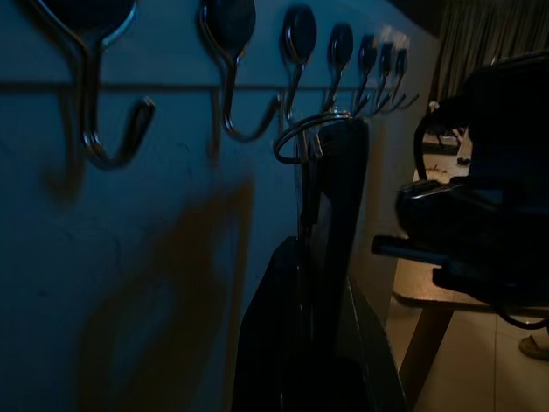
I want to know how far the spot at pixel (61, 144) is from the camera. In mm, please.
72 millimetres
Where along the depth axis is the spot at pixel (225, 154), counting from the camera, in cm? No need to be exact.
12 centimetres
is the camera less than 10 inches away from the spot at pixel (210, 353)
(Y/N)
Y
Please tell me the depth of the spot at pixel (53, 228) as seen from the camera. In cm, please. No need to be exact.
8 centimetres
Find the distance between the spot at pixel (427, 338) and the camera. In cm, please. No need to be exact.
62 centimetres
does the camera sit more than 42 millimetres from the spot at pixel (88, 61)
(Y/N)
Y
